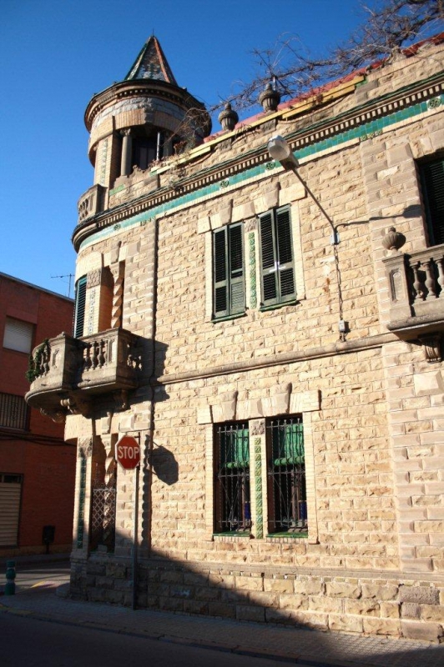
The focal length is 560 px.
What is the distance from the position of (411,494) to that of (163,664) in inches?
168

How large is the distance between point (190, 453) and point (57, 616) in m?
3.92

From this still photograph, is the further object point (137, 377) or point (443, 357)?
point (137, 377)

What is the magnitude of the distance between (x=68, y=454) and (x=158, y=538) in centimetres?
1318

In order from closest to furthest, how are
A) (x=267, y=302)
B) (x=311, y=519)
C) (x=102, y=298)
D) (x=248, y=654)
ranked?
(x=248, y=654), (x=311, y=519), (x=267, y=302), (x=102, y=298)

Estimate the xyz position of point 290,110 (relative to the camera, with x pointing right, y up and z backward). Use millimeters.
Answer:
(1448, 4754, -12023)

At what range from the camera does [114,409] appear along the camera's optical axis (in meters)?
13.1

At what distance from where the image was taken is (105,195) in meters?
15.3

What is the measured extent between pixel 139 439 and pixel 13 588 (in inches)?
189

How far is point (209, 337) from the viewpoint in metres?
11.9

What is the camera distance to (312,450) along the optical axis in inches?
387

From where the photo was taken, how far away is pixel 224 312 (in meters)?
11.9

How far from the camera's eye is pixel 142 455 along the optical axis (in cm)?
1213

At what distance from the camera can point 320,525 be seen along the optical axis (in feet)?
31.0

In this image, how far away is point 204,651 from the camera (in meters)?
8.22

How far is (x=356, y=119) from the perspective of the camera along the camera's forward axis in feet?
35.7

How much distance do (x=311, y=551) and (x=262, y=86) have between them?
10.4 m

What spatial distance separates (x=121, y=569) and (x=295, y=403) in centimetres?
524

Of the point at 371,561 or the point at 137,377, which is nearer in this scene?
the point at 371,561

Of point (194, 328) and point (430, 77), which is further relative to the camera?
point (194, 328)

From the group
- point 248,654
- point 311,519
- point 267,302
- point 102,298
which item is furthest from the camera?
point 102,298

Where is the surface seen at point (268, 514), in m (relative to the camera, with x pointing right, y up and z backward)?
(0.83, -3.26, -10.14)

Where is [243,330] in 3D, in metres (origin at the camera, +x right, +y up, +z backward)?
(0.43, 0.06, -11.40)
